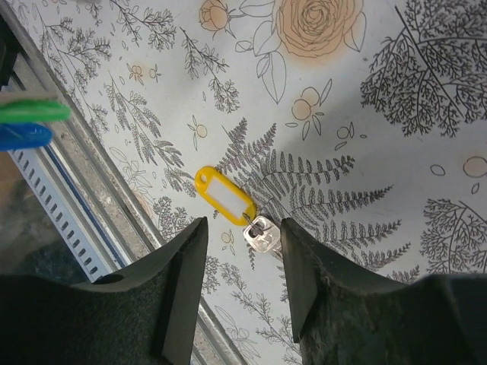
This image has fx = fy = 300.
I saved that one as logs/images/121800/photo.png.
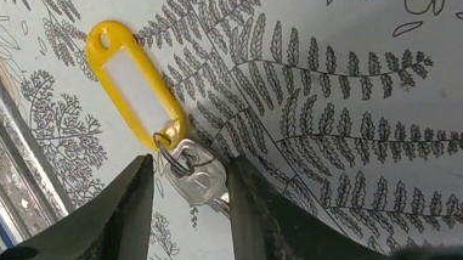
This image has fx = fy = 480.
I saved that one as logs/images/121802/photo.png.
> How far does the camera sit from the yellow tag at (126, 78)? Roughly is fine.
6 inches
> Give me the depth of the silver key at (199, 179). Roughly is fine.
6 inches
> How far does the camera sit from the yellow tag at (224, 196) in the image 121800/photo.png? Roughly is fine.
8 inches
